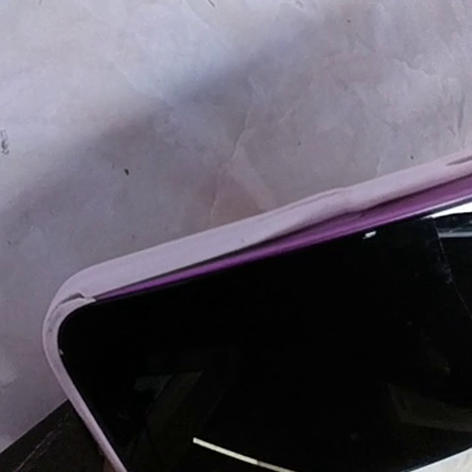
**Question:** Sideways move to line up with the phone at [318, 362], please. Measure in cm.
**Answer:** right 0.5 cm

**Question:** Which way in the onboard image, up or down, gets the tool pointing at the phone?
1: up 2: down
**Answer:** 1

